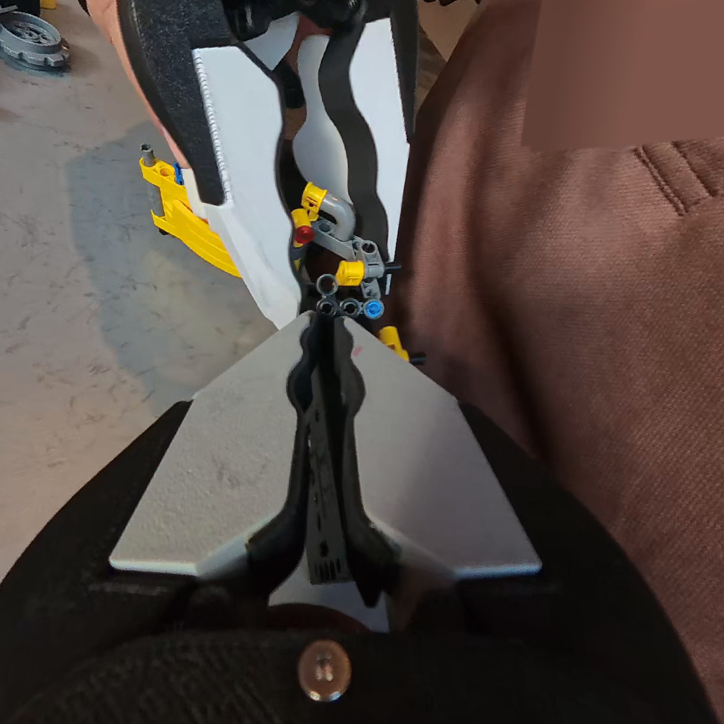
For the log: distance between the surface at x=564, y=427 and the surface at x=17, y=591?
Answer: ~169 millimeters
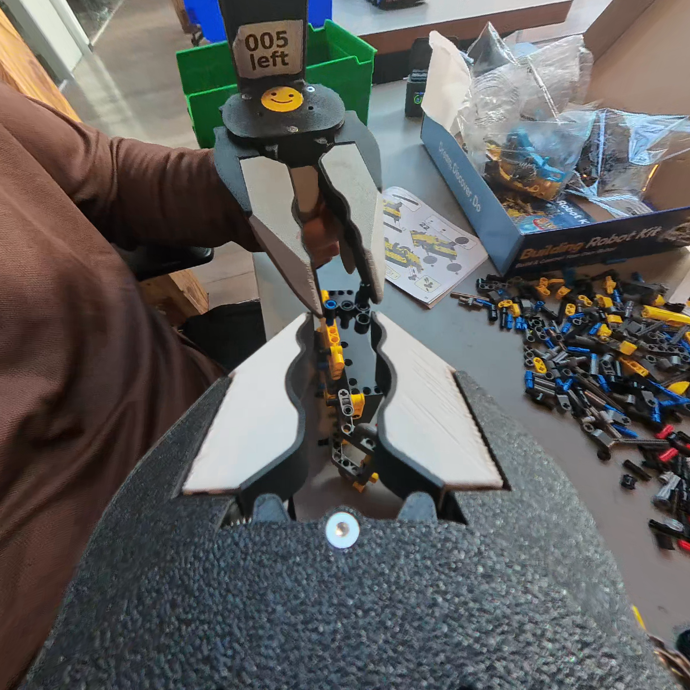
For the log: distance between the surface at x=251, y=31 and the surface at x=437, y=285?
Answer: ~246 millimeters
